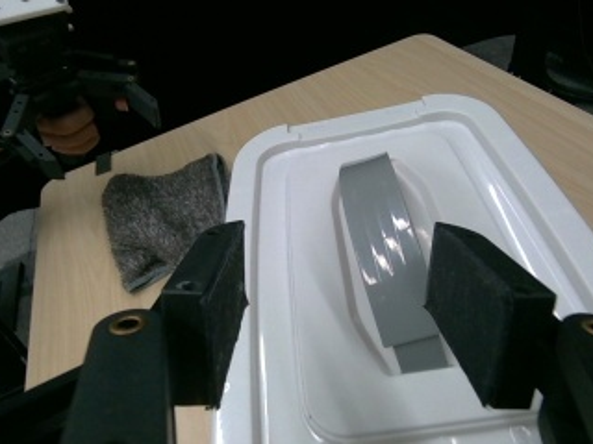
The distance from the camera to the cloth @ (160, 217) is 15 inches.
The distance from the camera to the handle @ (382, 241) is 7 inches.
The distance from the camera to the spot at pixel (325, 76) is 23 inches.
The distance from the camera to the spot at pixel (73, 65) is 14 inches.
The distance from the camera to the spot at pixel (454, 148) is 9 inches.
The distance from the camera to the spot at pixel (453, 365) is 6 inches.
